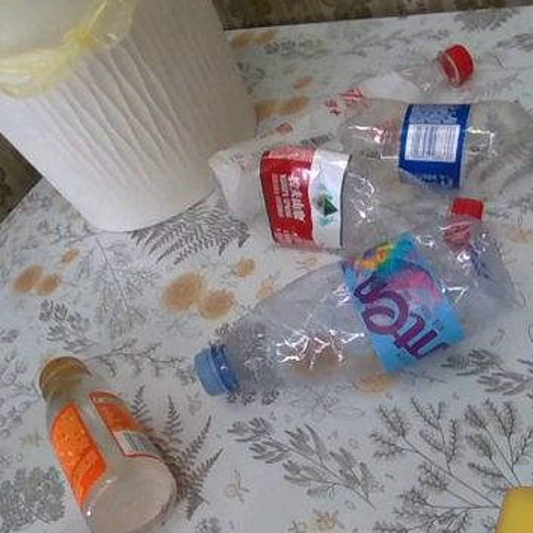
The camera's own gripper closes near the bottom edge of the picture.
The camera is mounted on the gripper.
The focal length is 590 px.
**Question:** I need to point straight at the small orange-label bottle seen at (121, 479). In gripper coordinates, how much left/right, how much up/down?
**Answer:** Move 44 mm to the left and 169 mm down.

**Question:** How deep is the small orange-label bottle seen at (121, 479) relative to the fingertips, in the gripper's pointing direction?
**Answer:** 196 mm.

